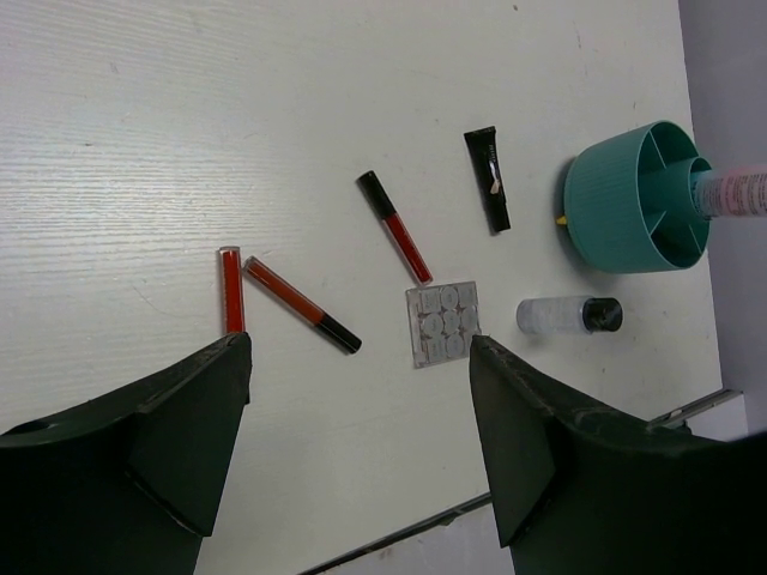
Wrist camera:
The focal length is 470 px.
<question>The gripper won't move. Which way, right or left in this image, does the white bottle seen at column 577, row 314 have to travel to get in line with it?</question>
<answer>left</answer>
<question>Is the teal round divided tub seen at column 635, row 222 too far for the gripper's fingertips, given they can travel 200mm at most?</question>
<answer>Yes.</answer>
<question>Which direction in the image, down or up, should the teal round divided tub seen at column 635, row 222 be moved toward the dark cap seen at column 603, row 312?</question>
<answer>down</answer>
